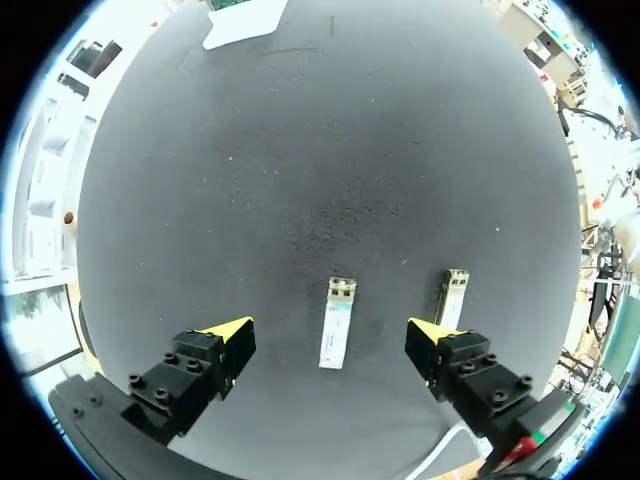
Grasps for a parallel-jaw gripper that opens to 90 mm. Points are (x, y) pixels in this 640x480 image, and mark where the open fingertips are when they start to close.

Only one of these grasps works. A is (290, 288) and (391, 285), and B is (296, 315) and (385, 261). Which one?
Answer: A

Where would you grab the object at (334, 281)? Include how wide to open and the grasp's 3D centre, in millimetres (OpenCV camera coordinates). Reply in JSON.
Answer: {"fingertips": [[305, 319], [366, 326]], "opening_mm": 37, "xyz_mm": [4, 46, 118]}

